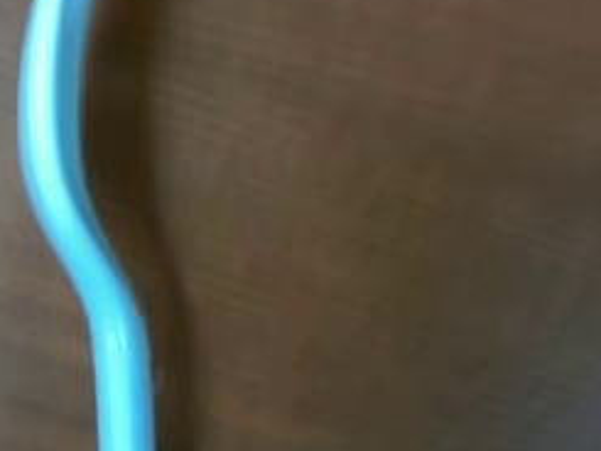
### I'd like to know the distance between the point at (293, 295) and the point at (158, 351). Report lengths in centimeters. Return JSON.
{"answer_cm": 2.0}

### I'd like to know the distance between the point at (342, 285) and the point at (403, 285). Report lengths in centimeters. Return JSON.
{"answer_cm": 0.8}

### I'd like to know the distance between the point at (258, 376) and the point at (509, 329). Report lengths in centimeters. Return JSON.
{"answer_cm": 3.5}

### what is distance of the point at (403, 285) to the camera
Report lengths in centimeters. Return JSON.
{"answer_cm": 11.3}

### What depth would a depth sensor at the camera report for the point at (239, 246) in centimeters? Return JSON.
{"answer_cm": 10.8}

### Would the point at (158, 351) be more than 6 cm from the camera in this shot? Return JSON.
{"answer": true}

